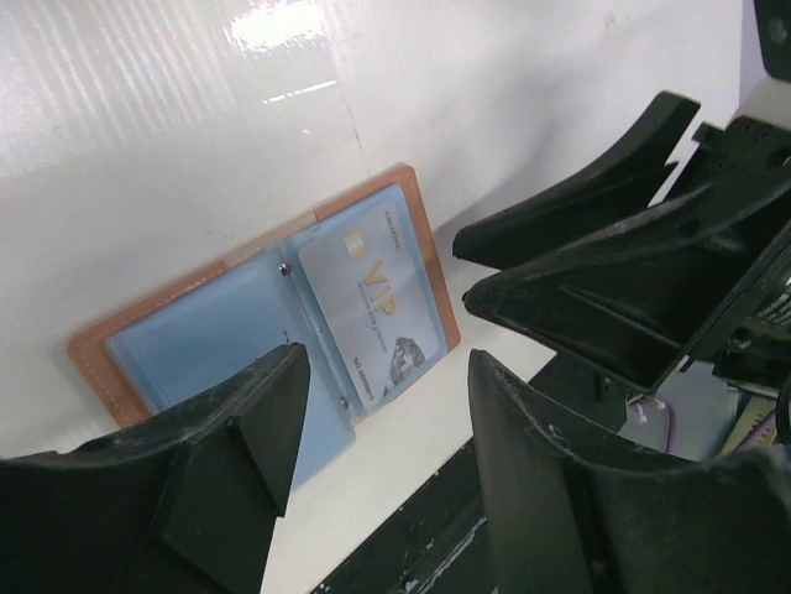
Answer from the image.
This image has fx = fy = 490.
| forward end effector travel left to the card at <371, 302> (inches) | 2 |
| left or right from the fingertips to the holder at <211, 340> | left |
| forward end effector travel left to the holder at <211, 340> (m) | 0.02 |
